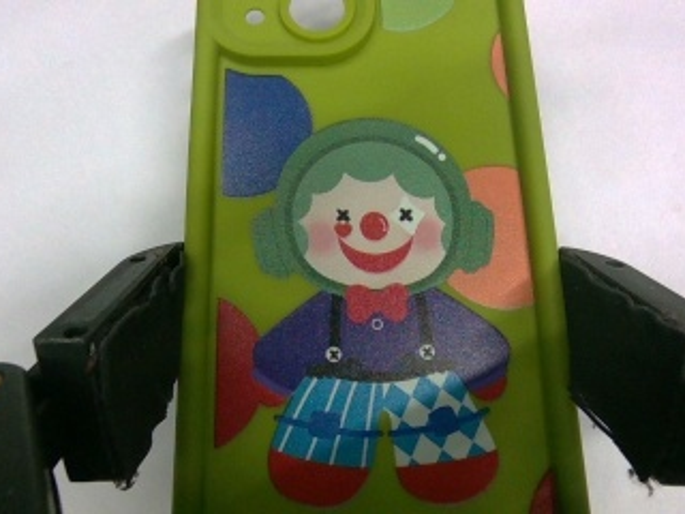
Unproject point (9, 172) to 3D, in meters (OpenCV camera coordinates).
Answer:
(-0.103, -0.026, 0.139)

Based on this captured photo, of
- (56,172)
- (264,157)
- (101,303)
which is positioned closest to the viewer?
(101,303)

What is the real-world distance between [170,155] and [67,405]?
93mm

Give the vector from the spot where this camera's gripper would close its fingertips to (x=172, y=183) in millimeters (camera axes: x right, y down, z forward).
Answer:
(-56, -29, 21)

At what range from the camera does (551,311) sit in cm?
8.4

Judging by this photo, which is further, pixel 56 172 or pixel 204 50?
pixel 56 172

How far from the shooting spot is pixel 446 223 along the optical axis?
87 millimetres

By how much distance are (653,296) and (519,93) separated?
4.5cm

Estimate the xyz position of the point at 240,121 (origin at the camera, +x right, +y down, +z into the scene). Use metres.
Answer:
(-0.020, -0.026, 0.090)

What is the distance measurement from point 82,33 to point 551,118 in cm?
15.2

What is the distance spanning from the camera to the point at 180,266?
0.082 m

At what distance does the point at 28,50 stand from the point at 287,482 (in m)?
0.162

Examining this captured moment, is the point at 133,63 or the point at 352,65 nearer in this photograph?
the point at 352,65

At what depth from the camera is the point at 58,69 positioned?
14.8 cm

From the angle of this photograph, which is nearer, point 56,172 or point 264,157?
point 264,157

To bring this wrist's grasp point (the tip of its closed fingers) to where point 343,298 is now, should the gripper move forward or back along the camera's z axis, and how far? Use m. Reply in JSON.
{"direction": "back", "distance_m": 0.031}

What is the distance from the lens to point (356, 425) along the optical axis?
0.079m

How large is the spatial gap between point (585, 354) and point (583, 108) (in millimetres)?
86

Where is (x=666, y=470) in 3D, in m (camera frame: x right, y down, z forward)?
(0.044, 0.029, 0.064)

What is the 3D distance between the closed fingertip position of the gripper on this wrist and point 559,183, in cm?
6.3

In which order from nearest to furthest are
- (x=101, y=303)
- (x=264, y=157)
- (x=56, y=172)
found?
(x=101, y=303)
(x=264, y=157)
(x=56, y=172)

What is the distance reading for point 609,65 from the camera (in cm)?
13.8

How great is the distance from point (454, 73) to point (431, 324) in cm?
5.0

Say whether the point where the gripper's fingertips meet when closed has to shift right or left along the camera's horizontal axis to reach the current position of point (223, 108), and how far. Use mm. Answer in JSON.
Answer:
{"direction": "left", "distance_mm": 29}

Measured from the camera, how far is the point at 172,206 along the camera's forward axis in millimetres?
133

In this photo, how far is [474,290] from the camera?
8.4 centimetres

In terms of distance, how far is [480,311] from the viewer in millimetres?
84
